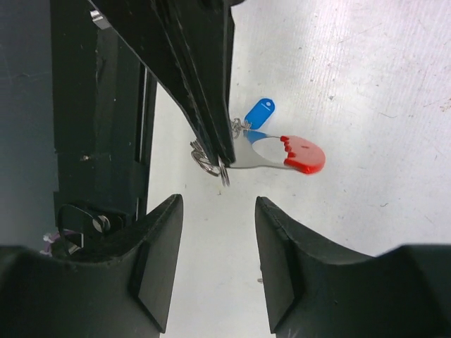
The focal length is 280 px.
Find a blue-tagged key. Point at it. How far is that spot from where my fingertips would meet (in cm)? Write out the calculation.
Where the fingertips would meet: pixel (218, 203), depth ≈ 14.9 cm
Blue-tagged key: pixel (262, 110), depth ≈ 34.2 cm
Ahead = object depth - fingertip depth = 34.2 - 14.9 = 19.3 cm
Right of the fingertips ≈ 5.0 cm
Down from the fingertips ≈ -8.9 cm
Straight-line distance = sqrt(ahead^2 + right^2 + down^2) = sqrt(19.3^2 + 5.0^2 + (-8.9)^2) = 21.8 cm
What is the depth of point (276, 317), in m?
0.095
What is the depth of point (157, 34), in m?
0.095
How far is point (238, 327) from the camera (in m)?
0.450
